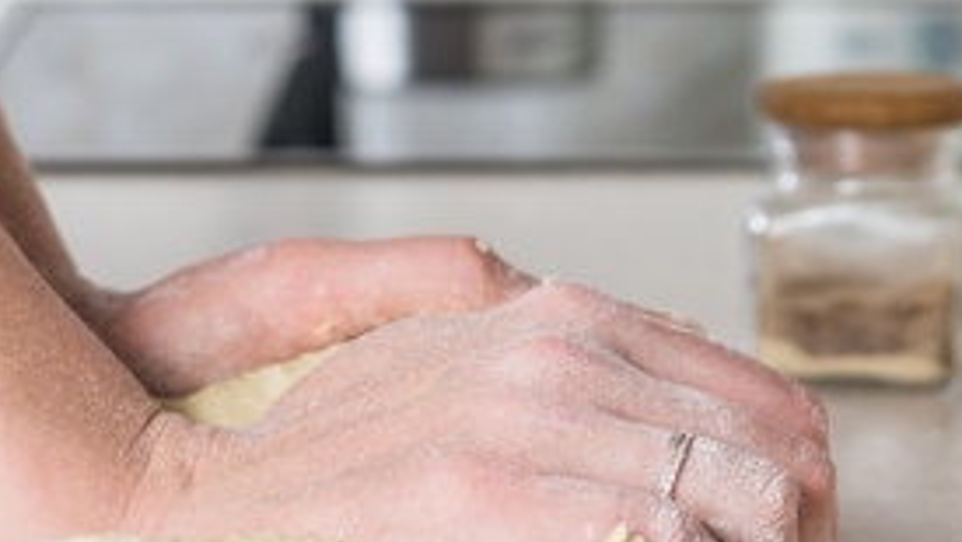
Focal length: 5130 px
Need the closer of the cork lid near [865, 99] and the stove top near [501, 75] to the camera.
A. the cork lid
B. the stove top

A. the cork lid

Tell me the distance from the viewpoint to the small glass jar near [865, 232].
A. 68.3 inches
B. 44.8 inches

A. 68.3 inches

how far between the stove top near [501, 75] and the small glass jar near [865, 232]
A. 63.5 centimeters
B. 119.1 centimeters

A. 63.5 centimeters

